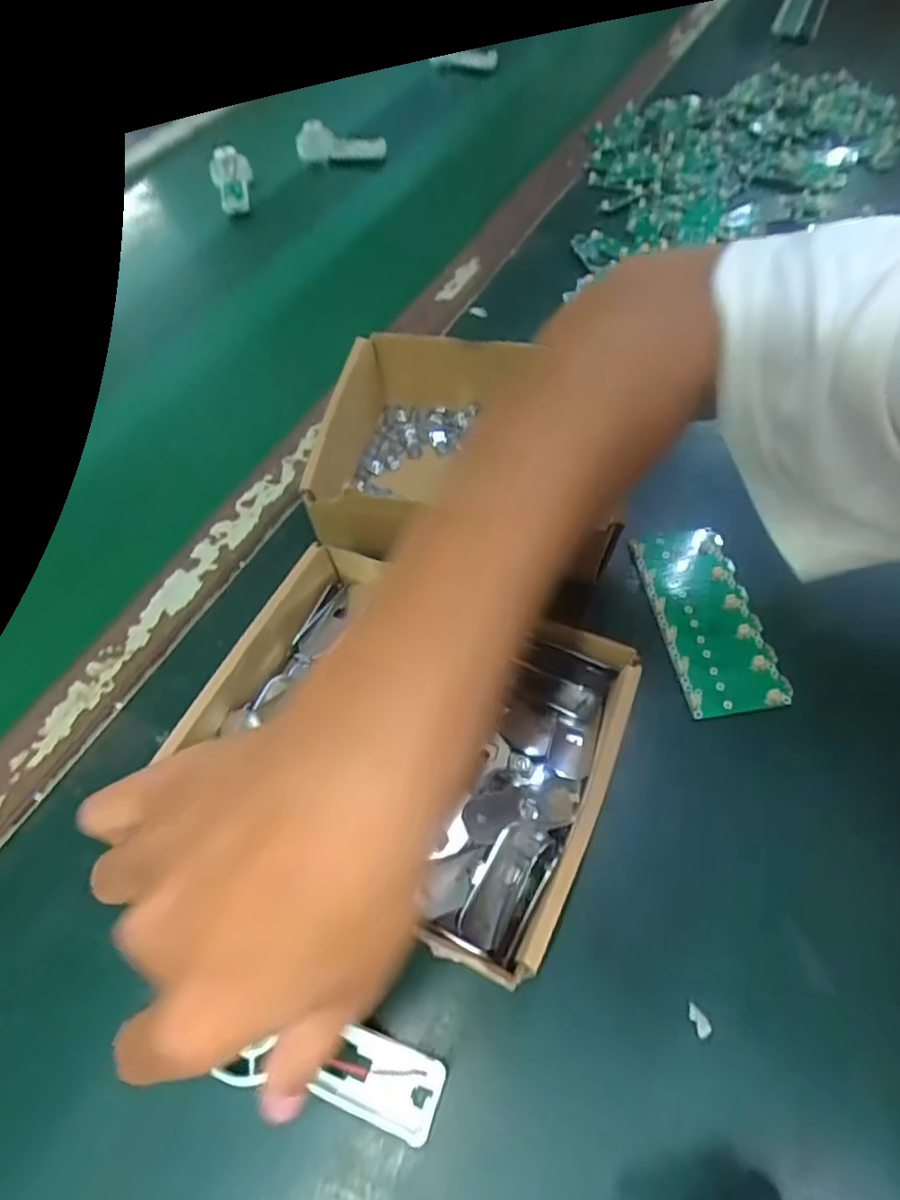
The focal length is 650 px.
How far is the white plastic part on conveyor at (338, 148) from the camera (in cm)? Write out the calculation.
Endpoints: (295, 143), (387, 146)
True span ≈ 9.3 cm
Span in the image = √((387 - 295)² + (146 - 143)²) = 92 px
Distance = focal length × true span / span in the image = 650 × 9.3 / 92 = 65.7 cm
